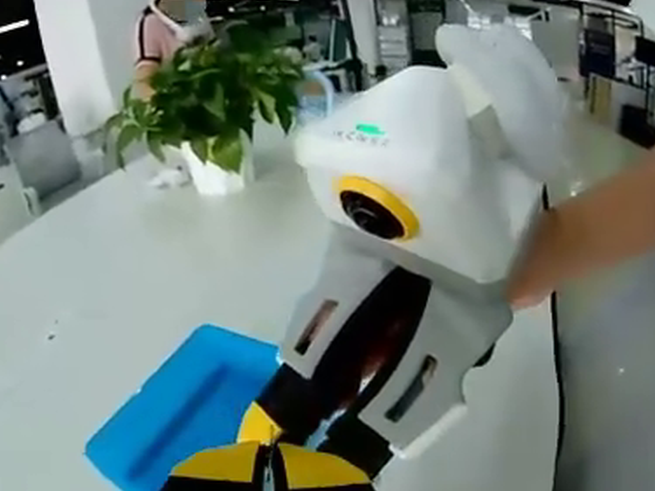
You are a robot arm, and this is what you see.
<question>Checking: how far is the blue rectangular plastic container at (182,402) from my camera right now? Reply in plain English.</question>
<answer>The scene depth at the blue rectangular plastic container at (182,402) is 29.9 cm.</answer>
<question>From where this photo was taken, how far away is point (133,212)? Reply in plain English.</question>
<answer>Relative to the camera, point (133,212) sits at a depth of 71.9 cm.</answer>
<question>What is the direct line distance between point (4,53) and the blue rectangular plastic container at (182,402)? Reply in plain English.</question>
<answer>The estimated distance from the blue rectangular plastic container at (182,402) to point (4,53) is 552.5 cm.</answer>
<question>Distance between point (41,28) and point (416,95) please
Reply in plain English.</question>
<answer>The distance separating point (41,28) and point (416,95) is roughly 372.1 cm.</answer>
<question>By what amount is point (4,53) deeper than point (41,28)? Reply in plain English.</question>
<answer>Measured from the camera, point (4,53) sits behind point (41,28) by 83.0 cm.</answer>
<question>Depth of point (154,283) from the viewer? Reply in plain English.</question>
<answer>Point (154,283) sits 48.7 cm from the camera.</answer>
<question>How far off is point (23,205) from whoever took this picture? Reply in plain English.</question>
<answer>Point (23,205) is at a depth of 176.1 cm.</answer>
